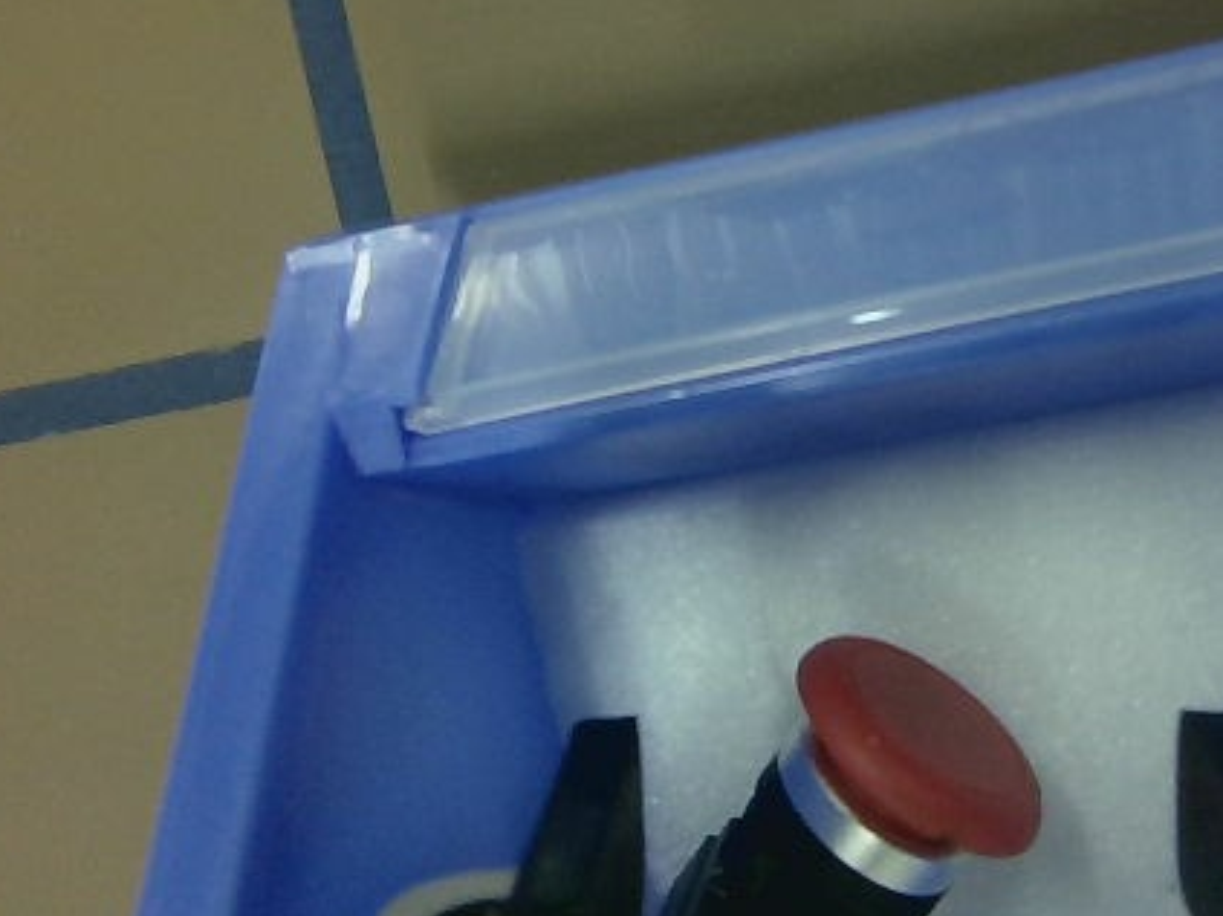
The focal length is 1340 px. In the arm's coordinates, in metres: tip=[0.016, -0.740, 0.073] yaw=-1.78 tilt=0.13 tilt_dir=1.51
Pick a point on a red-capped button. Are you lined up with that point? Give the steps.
Red-capped button: at (912, 746)
Where the gripper would land: (910, 713)
Gap right in the picture ≈ 0.000 m
Gap up in the picture ≈ -0.003 m
Picture right, in the arm's axes = (cos(yaw), sin(yaw)) = (cos(-1.78), sin(-1.78)) = (-0.208, -0.978)
Picture up, in the arm's axes = (-sin(yaw), cos(yaw)) = (0.978, -0.208)
Move = gap right × picture right + gap up × picture up = 0.000 × (-0.208, -0.978) + (-0.003) × (0.978, -0.208) = (-0.003, 0.001) m
New position = tip + move = (0.016, -0.740) + (-0.003, 0.001) = (0.013, -0.739) m
Distance to move = √((-0.003)² + 0.001²) = 0.003 m
Lined up (within 0.02 m)? 0.003 < 0.02, so yes
